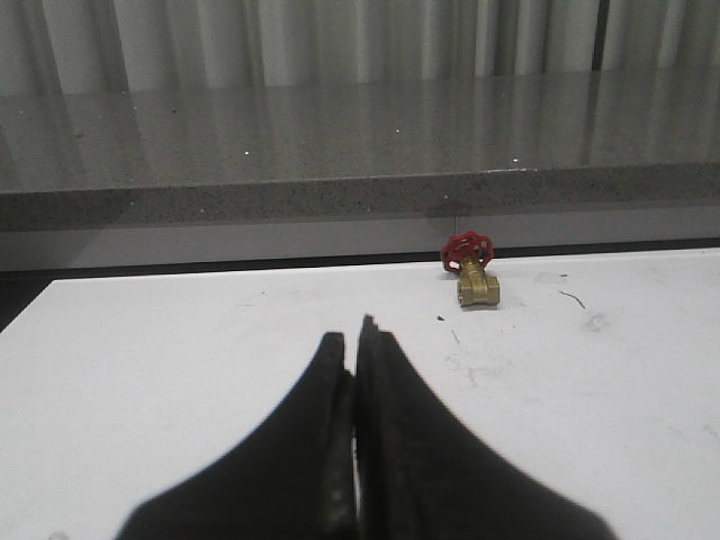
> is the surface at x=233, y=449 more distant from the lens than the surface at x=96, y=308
nope
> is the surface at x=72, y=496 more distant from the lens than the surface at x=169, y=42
nope
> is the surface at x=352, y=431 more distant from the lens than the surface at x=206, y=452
nope
